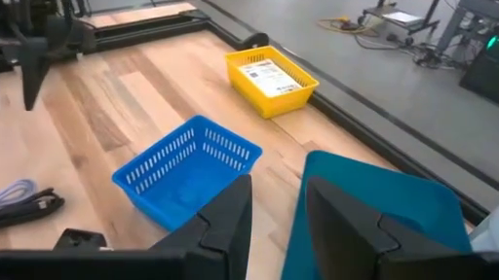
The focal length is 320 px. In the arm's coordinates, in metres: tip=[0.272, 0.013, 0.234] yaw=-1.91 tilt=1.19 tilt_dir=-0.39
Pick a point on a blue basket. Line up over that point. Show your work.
Blue basket: at (188, 174)
Spot straight below the gripper: below the image
Gap right in the image ≈ -0.061 m
Gap up in the image ≈ 0.216 m
Image right, in the arm's axes = (cos(yaw), sin(yaw)) = (cos(-1.91), sin(-1.91)) = (-0.333, -0.943)
Image up, in the arm's axes = (-sin(yaw), cos(yaw)) = (0.943, -0.333)
Move = gap right * image right + gap up * image up = -0.061 * (-0.333, -0.943) + 0.216 * (0.943, -0.333) = (0.224, -0.014) m
Target = tip + move = (0.272, 0.013) + (0.224, -0.014) = (0.496, -0.001) m
Length of the move = sqrt(0.224^2 + (-0.014)^2) = 0.224 m
Lined up to begin with (within 0.02 m)? 0.224 >= 0.02, so no
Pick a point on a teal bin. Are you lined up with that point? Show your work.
Teal bin: at (395, 209)
Spot straight below the gripper: below the image
Gap right in the image ≈ 0.219 m
Gap up in the image ≈ 0.175 m
Image right, in the arm's axes = (cos(yaw), sin(yaw)) = (cos(-1.91), sin(-1.91)) = (-0.333, -0.943)
Image up, in the arm's axes = (-sin(yaw), cos(yaw)) = (0.943, -0.333)
Move = gap right * image right + gap up * image up = 0.219 * (-0.333, -0.943) + 0.175 * (0.943, -0.333) = (0.092, -0.265) m
Target = tip + move = (0.272, 0.013) + (0.092, -0.265) = (0.364, -0.252) m
Length of the move = sqrt(0.092^2 + (-0.265)^2) = 0.281 m
Lined up (within 0.02 m)? 0.281 >= 0.02, so no
